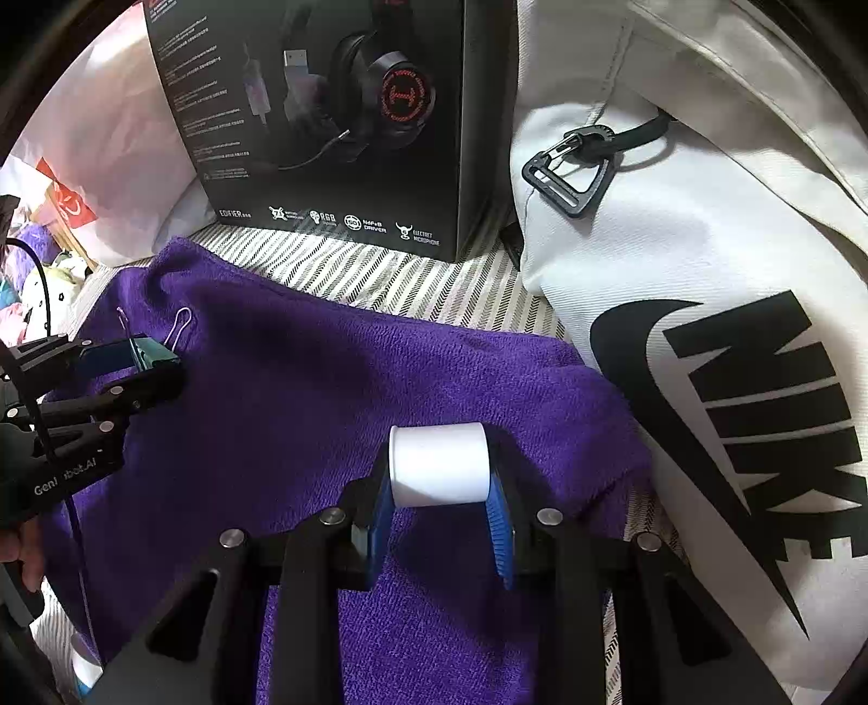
Which side of the image is free of the purple towel at [297, 390], right or left? right
Assuming grippers parked at each side edge of the image and the closer one picks things up, will the left gripper pick up the purple towel at [297, 390]? yes
